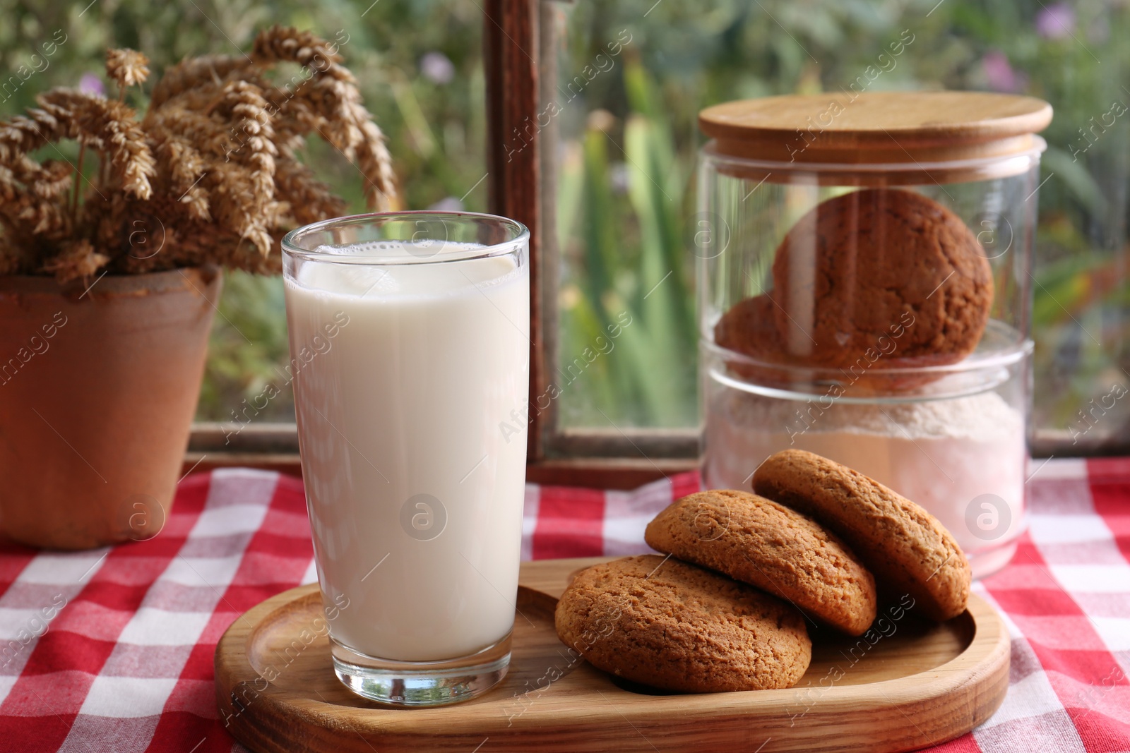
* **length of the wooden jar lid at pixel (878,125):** 0.12 m
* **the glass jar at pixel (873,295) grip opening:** 0.12 m
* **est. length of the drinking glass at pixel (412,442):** 0.15 m
